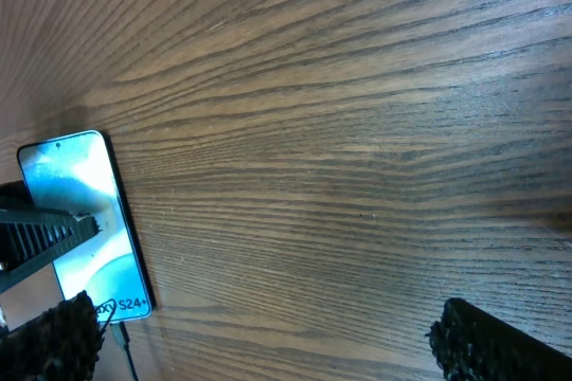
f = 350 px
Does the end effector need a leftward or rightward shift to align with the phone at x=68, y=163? left
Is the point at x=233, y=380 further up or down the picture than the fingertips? down
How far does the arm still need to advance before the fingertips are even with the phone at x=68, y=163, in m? 0.18 m
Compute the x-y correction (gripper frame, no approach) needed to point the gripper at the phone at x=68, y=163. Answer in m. 0.17 m left, 0.02 m down
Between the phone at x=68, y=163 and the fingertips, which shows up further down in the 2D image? the fingertips
